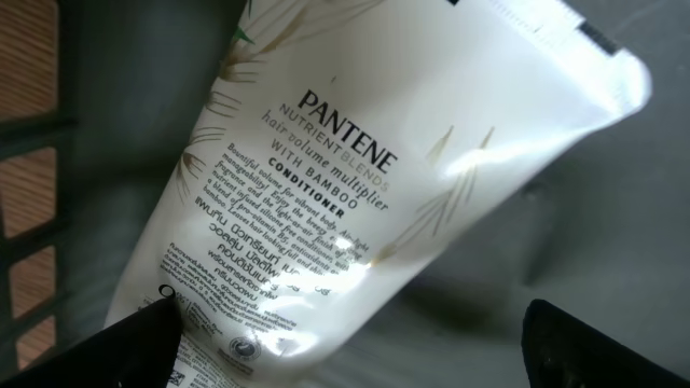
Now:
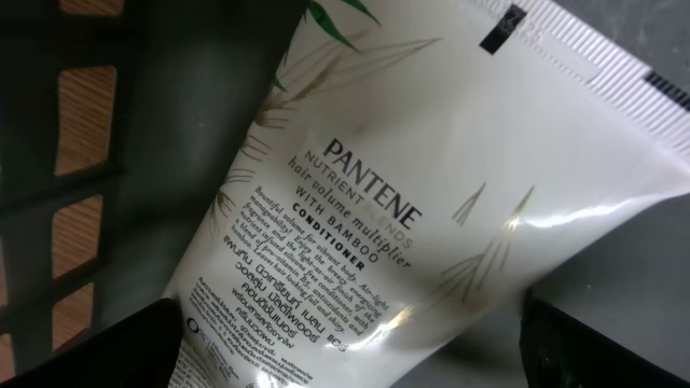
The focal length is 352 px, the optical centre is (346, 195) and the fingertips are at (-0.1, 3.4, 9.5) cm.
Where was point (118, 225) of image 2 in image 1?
[76, 184]
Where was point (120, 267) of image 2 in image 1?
[82, 230]
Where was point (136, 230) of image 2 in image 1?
[96, 189]
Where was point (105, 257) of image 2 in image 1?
[65, 218]
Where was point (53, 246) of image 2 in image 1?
[3, 204]
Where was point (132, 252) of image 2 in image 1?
[94, 214]
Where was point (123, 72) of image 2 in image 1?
[65, 8]
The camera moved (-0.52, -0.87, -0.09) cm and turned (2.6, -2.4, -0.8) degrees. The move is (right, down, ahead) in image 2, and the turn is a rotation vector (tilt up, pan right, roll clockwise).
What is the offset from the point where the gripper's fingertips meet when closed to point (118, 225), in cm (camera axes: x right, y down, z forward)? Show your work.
Same point in image 1: (76, 184)
Lens distortion: small
With the camera's turn undone = (76, 184) rotated by (-2.6, 2.4, 0.8) degrees = (99, 197)
Disparity in y = 197 - 225 = -28 px
Pixels from centre = 197 - 195 = 2 px
Depth = (focal length * move down - pixels from centre * move ahead) / disparity = (352 * (-0.87) - 2 * (-0.09)) / (-28) = (-306.24 - (-0.18)) / (-28) = -306.06 / (-28) = 10.9 cm
Right of the camera = (x - centre x) * depth / focal length = (118 - 346) * 10.9 / 352 = -7.1 cm
Down from the camera = (y - centre y) * depth / focal length = (225 - 195) * 10.9 / 352 = 0.9 cm
From the fingertips = (right, down, depth) - fingertips = (-7.1, 0.9, 10.9) - (-0.1, 3.4, 9.5) = (-7.0, -2.5, 1.4) cm
Between the fingers? no
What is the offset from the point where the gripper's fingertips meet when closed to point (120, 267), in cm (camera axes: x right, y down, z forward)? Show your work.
Same point in image 1: (82, 230)
Lens distortion: small
With the camera's turn undone = (82, 230) rotated by (-2.6, 2.4, 0.8) degrees = (103, 241)
Disparity in y = 241 - 267 = -26 px
Pixels from centre = 241 - 195 = 46 px
Depth = (focal length * move down - pixels from centre * move ahead) / disparity = (352 * (-0.87) - 46 * (-0.09)) / (-26) = (-306.24 - (-4.14)) / (-26) = -302.1 / (-26) = 11.6 cm
Right of the camera ≈ -7.6 cm
Down from the camera ≈ 2.4 cm
From the fingertips = (right, down, depth) - fingertips = (-7.6, 2.4, 11.6) - (-0.1, 3.4, 9.5) = (-7.5, -1.0, 2.1) cm
Between the fingers? no
